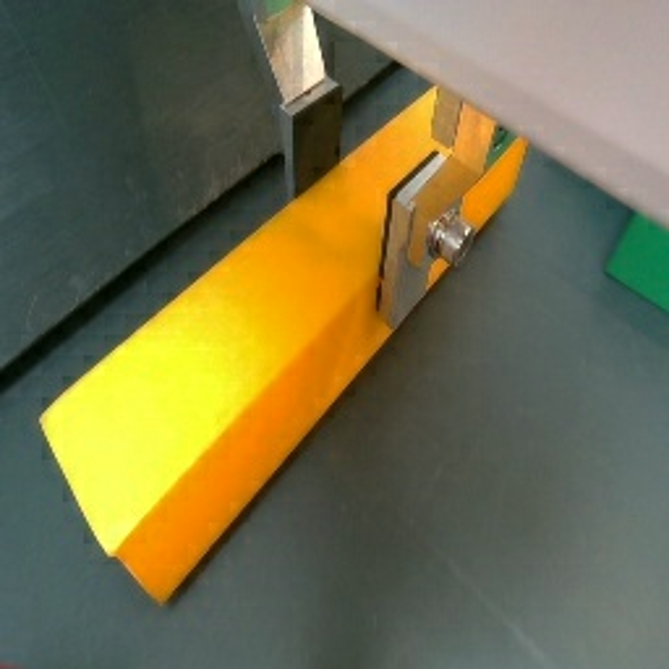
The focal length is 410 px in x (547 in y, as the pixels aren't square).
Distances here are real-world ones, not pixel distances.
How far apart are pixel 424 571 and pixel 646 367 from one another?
0.367ft

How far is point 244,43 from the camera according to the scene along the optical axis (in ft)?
0.687

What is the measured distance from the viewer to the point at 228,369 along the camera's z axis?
10.8 centimetres

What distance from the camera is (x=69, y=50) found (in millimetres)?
167

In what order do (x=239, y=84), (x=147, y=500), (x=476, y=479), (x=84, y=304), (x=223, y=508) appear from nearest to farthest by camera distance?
(x=147, y=500) → (x=223, y=508) → (x=476, y=479) → (x=84, y=304) → (x=239, y=84)

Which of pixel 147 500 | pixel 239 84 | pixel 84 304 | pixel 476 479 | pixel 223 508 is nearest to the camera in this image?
pixel 147 500

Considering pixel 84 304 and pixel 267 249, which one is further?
pixel 84 304

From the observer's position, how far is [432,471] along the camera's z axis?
0.142 m

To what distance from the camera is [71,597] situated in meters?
0.125

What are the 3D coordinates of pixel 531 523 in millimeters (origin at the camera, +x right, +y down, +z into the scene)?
(67, 46, 133)

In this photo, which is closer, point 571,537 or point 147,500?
point 147,500

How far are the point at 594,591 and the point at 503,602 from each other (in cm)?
2.8

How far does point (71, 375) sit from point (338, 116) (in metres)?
0.129

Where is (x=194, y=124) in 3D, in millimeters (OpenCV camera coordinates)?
(-63, -77, 196)

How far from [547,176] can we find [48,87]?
0.239 metres

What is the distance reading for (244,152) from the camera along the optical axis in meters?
0.210

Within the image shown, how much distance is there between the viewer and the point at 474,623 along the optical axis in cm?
12.0

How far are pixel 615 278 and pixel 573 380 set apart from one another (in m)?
0.051

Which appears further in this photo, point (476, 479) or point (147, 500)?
point (476, 479)

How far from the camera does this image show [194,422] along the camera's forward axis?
10.1cm

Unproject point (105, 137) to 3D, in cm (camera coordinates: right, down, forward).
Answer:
(-9.5, -6.5, 17.5)

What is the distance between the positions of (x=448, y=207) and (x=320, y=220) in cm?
4.5

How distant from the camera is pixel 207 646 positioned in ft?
0.387
